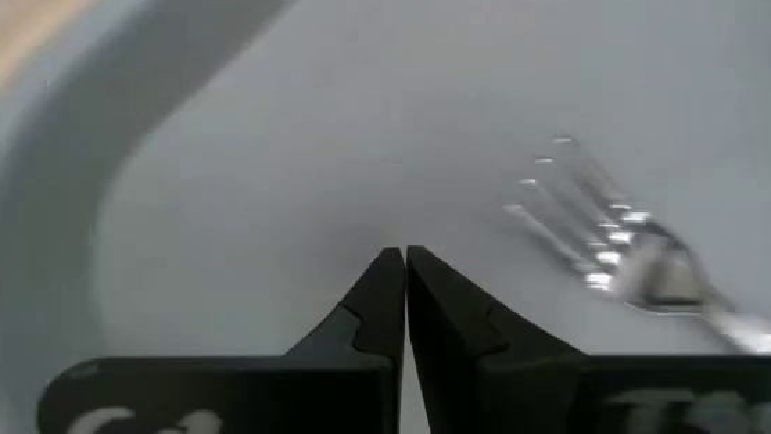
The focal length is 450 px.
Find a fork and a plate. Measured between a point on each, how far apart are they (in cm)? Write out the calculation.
Fork: pixel (633, 261), depth ≈ 12.6 cm
Plate: pixel (284, 114), depth ≈ 12.0 cm
Difference in the image plane ≈ 10.5 cm
Depth difference = 12.6 − 12.0 = 0.6 cm
Straight-line distance = √(difference in the image plane² + depth difference²) = √(10.5² + 0.6²) = 10.5 cm
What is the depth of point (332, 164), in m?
0.121
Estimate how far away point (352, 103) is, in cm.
12.0
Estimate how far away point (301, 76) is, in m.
0.120
